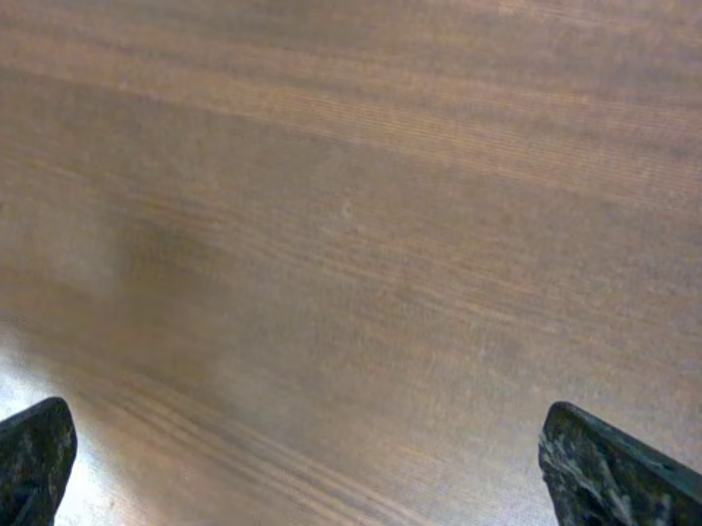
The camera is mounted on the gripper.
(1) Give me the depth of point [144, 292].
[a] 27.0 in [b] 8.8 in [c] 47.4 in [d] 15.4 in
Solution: [d]
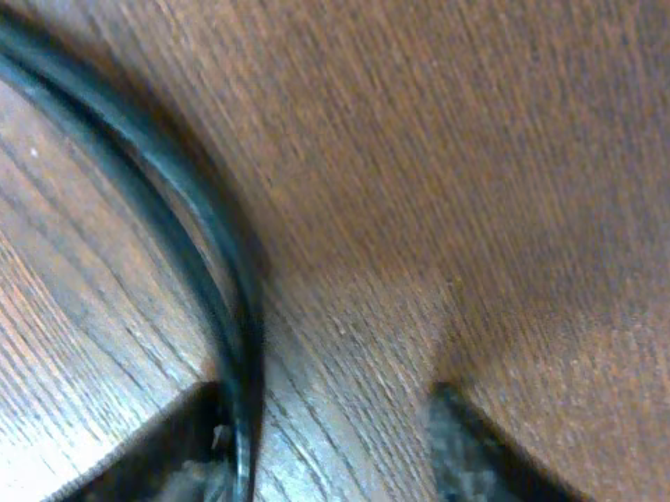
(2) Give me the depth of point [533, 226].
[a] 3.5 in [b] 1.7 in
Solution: [a]
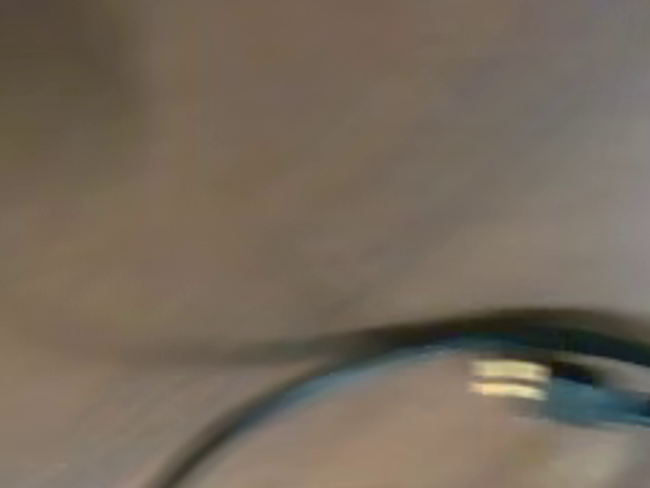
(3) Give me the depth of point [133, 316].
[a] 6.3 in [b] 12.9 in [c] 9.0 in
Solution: [c]
